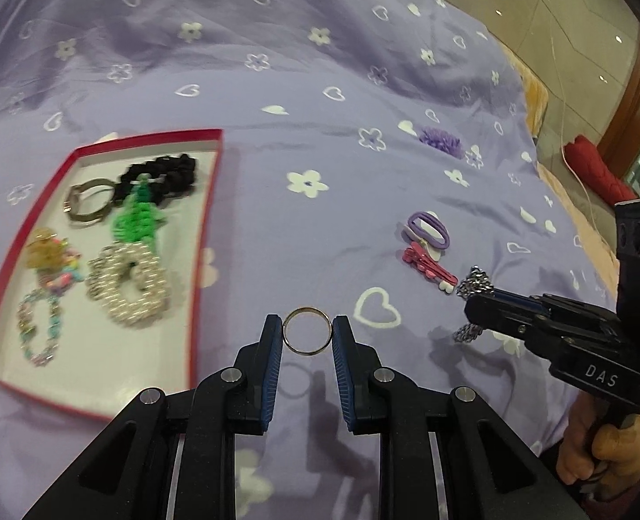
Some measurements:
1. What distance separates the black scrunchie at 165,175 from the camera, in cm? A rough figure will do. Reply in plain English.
By my estimate, the black scrunchie at 165,175 is 21 cm from the camera.
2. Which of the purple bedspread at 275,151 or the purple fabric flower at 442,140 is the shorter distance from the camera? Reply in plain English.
Looking at the purple bedspread at 275,151 and the purple fabric flower at 442,140, the camera sits closer to the purple bedspread.
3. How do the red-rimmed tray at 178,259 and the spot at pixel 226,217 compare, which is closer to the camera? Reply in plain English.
Between the red-rimmed tray at 178,259 and the spot at pixel 226,217, the one more in the foreground is the red-rimmed tray at 178,259.
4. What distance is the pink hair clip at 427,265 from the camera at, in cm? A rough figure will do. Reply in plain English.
The z-distance from the camera to the pink hair clip at 427,265 is 24 cm.
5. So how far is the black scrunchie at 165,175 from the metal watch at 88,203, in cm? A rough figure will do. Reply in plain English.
The estimated distance from the metal watch at 88,203 to the black scrunchie at 165,175 is 10 cm.
